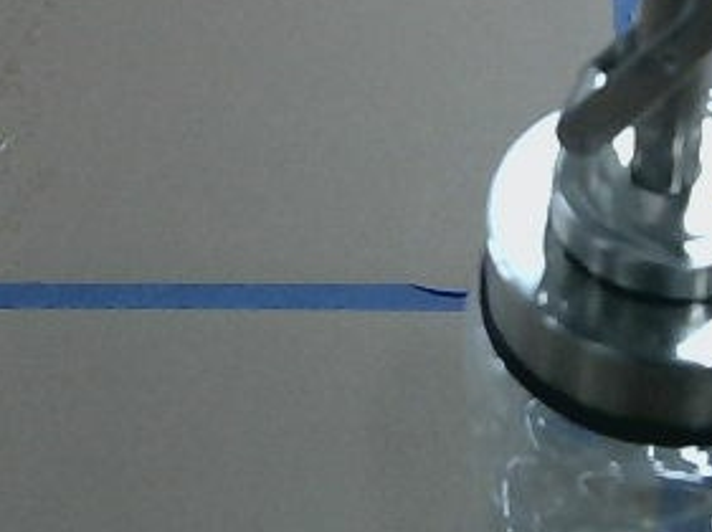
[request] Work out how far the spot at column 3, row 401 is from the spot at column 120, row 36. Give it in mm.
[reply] About 164 mm.
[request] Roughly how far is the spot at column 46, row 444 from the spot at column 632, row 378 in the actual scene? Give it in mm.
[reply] I'd say 233 mm.
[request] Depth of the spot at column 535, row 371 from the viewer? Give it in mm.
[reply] Its depth is about 149 mm.
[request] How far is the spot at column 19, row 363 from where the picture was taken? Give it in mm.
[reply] About 357 mm.
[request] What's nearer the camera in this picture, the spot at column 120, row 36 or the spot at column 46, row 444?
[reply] The spot at column 46, row 444, by the look of it.
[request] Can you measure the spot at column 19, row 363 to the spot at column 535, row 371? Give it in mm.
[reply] It comes to 241 mm.
